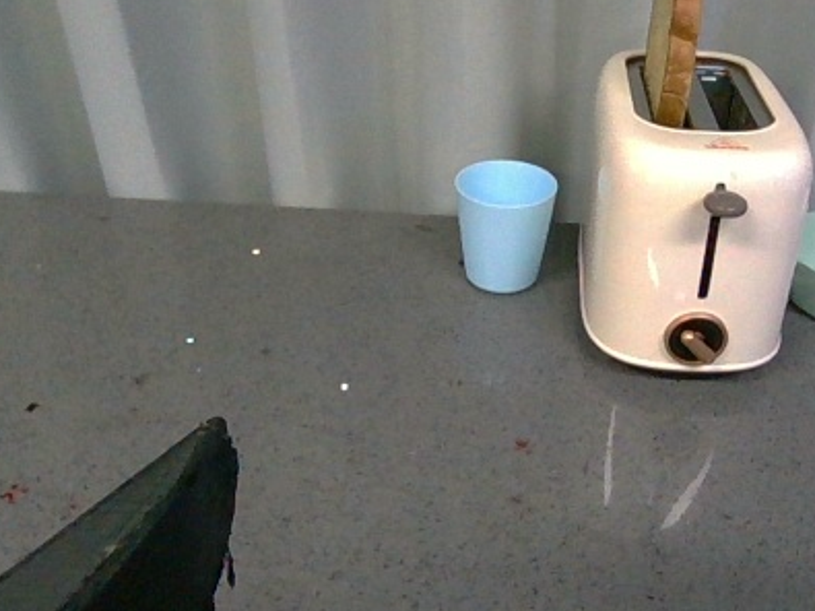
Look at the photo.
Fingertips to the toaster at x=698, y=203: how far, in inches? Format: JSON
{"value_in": 15.7}
